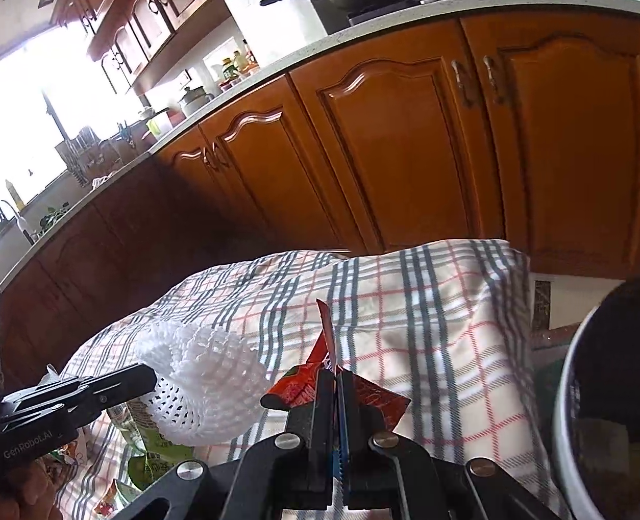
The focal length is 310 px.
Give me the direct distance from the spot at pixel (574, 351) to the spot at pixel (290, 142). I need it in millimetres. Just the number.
889
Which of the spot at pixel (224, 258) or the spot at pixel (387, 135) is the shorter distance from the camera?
spot at pixel (387, 135)
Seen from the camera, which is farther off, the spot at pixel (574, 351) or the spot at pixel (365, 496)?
spot at pixel (574, 351)
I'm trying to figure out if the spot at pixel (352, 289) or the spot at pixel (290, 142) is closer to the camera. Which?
spot at pixel (352, 289)
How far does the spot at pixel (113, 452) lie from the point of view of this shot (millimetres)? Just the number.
259
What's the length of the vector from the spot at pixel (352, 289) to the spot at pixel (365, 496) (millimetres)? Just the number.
256
